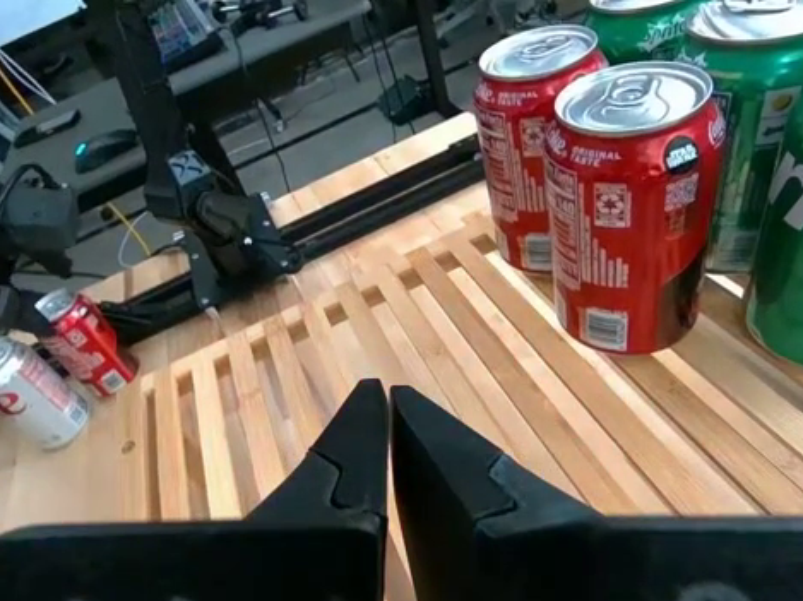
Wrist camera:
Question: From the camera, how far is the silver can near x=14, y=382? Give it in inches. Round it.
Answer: Roughly 21 inches

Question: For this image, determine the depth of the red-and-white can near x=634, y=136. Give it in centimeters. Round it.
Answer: Roughly 20 centimeters

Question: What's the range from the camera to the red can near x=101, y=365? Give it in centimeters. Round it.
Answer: Roughly 61 centimeters

